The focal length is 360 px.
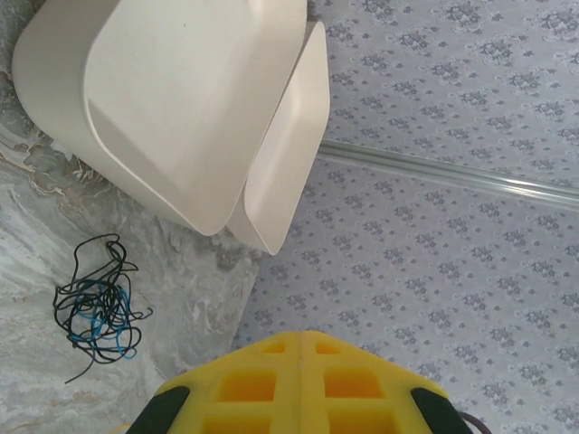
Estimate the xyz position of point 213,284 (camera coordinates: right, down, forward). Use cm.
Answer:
(-13.8, 11.5, 61.3)

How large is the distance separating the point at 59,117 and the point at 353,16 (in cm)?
52.4

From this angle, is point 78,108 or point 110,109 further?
point 110,109

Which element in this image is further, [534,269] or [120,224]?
[534,269]

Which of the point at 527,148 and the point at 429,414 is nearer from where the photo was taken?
the point at 429,414

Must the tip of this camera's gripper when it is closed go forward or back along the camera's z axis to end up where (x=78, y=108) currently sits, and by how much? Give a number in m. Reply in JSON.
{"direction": "forward", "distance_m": 0.115}

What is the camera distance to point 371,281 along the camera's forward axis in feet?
2.782

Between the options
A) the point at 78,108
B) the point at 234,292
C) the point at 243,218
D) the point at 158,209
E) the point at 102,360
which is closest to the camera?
the point at 78,108

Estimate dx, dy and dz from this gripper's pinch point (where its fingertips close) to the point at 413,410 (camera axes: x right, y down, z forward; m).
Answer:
(0.018, -0.004, -0.036)

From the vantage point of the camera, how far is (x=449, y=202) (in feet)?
2.909

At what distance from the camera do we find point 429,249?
2.803 feet

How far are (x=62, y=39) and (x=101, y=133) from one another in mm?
110

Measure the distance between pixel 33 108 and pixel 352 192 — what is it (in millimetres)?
781

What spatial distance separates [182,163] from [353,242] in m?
0.554

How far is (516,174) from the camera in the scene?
845 mm

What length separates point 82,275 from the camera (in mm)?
333

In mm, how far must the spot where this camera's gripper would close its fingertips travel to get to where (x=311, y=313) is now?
774

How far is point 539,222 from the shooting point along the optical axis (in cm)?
83.2

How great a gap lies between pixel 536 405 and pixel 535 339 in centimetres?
12.8

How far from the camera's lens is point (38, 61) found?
21.4cm

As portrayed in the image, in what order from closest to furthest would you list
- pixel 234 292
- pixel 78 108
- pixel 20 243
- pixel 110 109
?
pixel 78 108
pixel 20 243
pixel 110 109
pixel 234 292

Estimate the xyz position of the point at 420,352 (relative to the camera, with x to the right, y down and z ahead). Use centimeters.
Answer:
(27.7, 29.6, 77.5)

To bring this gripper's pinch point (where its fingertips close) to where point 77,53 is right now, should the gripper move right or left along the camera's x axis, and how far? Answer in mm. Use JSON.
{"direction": "left", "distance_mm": 126}

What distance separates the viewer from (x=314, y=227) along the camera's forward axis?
92.1cm

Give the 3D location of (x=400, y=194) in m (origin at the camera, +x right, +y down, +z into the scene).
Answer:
(0.275, -0.059, 0.916)

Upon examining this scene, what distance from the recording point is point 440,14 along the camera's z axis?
0.541 metres

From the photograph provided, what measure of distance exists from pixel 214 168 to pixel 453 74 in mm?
475
